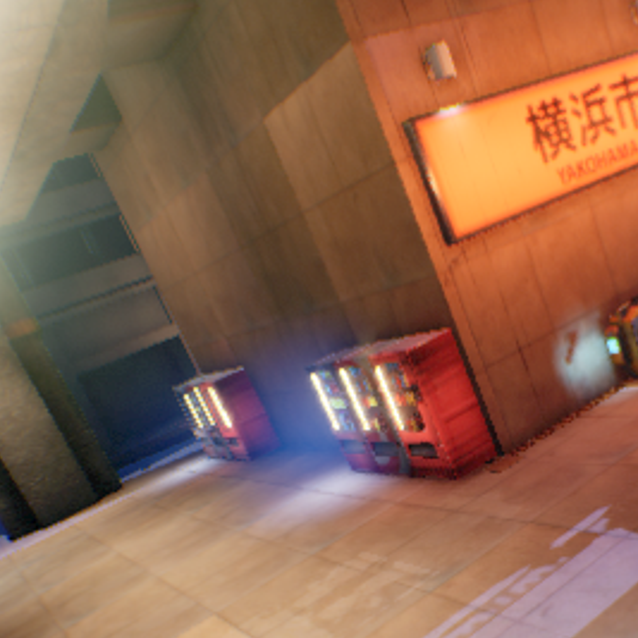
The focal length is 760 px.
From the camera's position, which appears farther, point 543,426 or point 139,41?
point 139,41

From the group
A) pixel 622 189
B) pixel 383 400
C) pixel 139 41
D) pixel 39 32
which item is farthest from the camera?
pixel 139 41

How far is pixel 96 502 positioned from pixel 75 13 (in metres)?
13.9

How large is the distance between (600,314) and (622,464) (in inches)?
156

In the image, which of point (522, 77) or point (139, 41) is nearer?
point (522, 77)

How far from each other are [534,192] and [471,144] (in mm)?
1209

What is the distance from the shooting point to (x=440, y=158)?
430 inches

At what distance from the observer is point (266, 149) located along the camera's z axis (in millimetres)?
13776

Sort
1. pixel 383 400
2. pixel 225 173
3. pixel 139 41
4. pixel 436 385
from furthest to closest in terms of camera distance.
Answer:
pixel 225 173 → pixel 139 41 → pixel 383 400 → pixel 436 385

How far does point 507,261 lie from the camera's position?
11452mm

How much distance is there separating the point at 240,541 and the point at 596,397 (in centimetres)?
627

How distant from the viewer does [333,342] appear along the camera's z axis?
14.4 metres

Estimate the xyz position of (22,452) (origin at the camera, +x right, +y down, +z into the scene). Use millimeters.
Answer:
(-7339, 3585, 20983)

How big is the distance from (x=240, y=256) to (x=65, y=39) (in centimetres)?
588

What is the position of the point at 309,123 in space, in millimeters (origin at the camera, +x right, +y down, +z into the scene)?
(-9, -2719, 12329)

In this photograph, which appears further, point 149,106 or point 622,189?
point 149,106

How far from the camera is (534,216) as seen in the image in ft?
38.6

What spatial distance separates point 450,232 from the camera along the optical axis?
10.8 meters

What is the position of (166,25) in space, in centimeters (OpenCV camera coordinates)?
(-218, -437, 1405)

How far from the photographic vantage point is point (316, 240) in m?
13.5

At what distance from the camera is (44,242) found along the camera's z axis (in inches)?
1330

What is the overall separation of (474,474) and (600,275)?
13.2ft

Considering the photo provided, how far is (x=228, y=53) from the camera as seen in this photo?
44.8 feet
